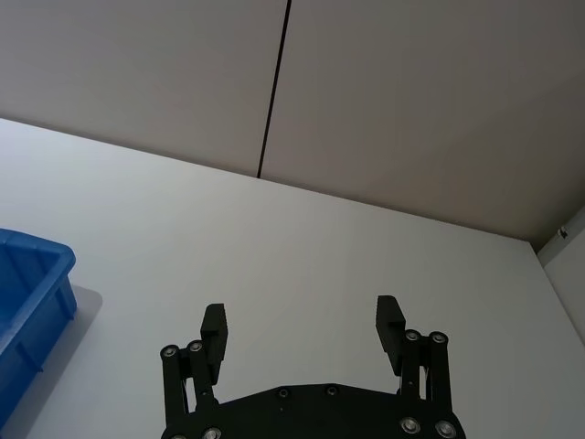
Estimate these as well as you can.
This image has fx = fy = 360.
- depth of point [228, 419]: 10 cm
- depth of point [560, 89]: 39 cm
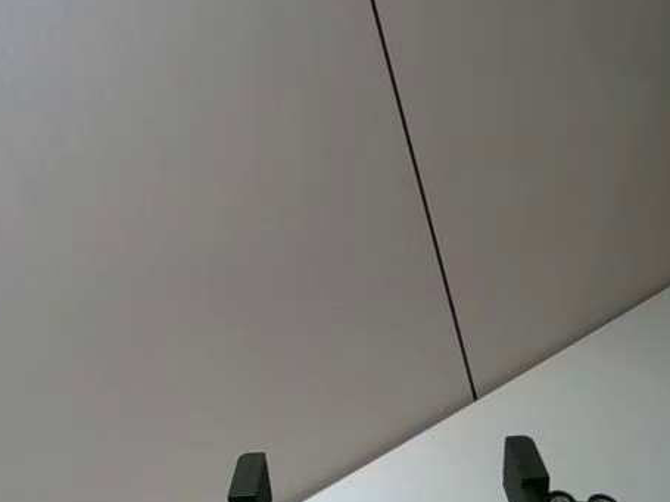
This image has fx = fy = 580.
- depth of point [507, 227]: 59 cm
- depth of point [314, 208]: 51 cm
